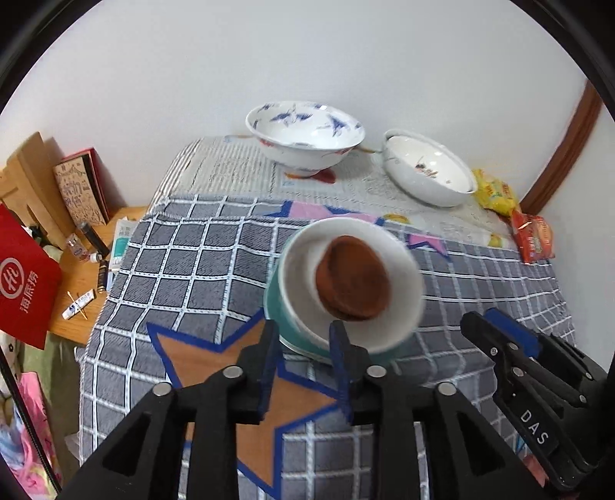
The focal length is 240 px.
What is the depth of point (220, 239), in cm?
26.1
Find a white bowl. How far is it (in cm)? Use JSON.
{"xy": [308, 137], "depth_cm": 38.5}
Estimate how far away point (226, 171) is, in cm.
34.2
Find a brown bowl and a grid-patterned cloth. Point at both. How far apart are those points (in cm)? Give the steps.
Brown bowl: at (353, 285), depth ≈ 19.4 cm
Grid-patterned cloth: at (199, 261), depth ≈ 24.2 cm
Offset in the image plane ≈ 15.7 cm
Depth offset = 24.2 - 19.4 = 4.8 cm
Total distance = √(offset in the image plane² + depth offset²) = √(15.7² + 4.8²) = 16.4 cm
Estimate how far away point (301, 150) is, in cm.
27.4
